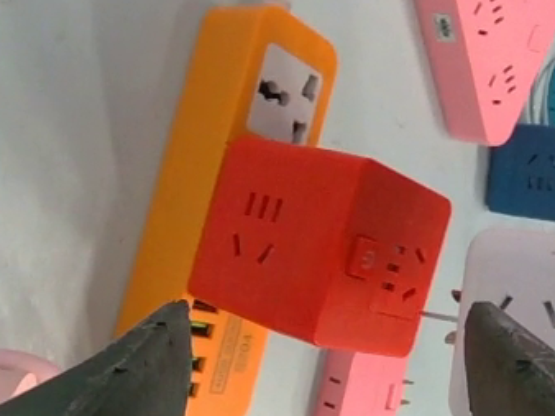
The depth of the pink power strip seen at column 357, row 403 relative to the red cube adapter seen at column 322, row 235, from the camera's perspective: farther.
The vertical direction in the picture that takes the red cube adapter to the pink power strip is down.
